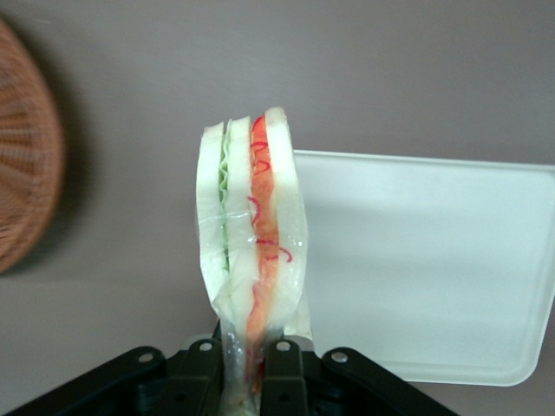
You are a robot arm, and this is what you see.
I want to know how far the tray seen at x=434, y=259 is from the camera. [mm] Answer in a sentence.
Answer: Looking through the camera, the tray seen at x=434, y=259 is about 378 millimetres away.
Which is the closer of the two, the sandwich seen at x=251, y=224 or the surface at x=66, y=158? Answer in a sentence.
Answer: Of the sandwich seen at x=251, y=224 and the surface at x=66, y=158, the camera is closer to the sandwich seen at x=251, y=224.
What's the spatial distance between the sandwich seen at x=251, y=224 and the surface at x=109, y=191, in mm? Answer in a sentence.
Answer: The direct distance between the sandwich seen at x=251, y=224 and the surface at x=109, y=191 works out to 285 millimetres.
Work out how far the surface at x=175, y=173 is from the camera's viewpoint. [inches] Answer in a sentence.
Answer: The distance from the camera to the surface at x=175, y=173 is 14.3 inches.
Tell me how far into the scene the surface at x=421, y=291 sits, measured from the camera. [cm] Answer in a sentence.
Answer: The estimated depth of the surface at x=421, y=291 from the camera is 38.6 centimetres.
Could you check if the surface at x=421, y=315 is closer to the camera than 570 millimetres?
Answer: yes
